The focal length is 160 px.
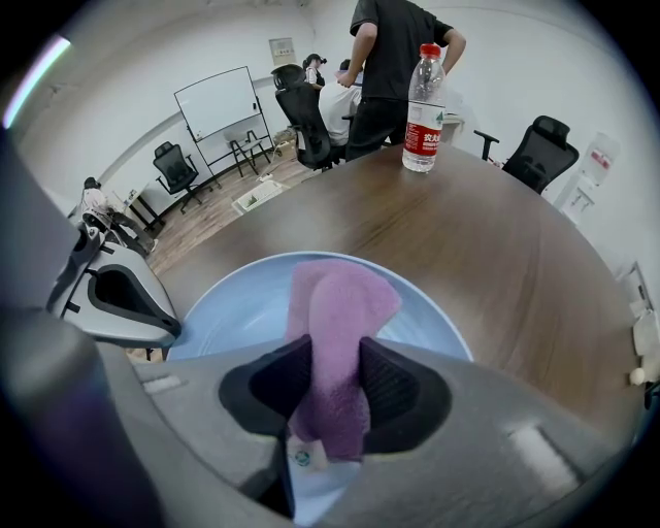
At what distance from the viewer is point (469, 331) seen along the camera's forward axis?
0.109 metres

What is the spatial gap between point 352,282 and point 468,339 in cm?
12.4

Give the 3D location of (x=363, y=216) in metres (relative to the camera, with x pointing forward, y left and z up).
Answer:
(0.206, -0.042, 0.060)

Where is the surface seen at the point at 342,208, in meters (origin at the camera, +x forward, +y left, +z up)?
(0.220, -0.014, 0.075)

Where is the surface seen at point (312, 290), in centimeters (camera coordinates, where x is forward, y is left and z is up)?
(10.9, 1.4, -2.1)

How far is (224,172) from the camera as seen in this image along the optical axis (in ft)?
7.680

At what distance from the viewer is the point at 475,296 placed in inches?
4.91

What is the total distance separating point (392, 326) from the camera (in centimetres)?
11.6

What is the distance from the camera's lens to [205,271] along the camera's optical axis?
0.185 m

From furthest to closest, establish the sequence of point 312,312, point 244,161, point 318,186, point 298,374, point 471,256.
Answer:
point 244,161 > point 318,186 > point 471,256 > point 312,312 > point 298,374

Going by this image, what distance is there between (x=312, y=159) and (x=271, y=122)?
7.569 ft

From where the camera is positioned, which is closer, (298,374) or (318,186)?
(298,374)

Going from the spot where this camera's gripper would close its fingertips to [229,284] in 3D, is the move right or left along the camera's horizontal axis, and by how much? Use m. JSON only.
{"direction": "left", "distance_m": 0.090}

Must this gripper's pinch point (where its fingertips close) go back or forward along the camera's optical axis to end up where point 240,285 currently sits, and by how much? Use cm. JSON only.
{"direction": "forward", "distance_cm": 2.7}

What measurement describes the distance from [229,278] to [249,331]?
0.174ft

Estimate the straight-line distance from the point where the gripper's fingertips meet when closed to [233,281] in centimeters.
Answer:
9.5

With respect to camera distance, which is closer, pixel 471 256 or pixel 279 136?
pixel 471 256

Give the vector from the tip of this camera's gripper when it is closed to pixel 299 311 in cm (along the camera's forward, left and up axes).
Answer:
(0.5, 1.8, 1.4)

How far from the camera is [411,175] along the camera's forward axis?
257mm

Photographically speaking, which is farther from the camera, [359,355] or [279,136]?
[279,136]

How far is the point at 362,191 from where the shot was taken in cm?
24.1

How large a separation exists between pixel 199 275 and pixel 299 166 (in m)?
2.485

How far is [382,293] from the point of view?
0.347 feet

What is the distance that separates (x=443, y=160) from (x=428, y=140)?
14.1 centimetres

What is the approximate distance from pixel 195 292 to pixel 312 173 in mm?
2185

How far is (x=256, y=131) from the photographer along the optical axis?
2224mm

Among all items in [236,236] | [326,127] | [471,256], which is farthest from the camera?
[326,127]
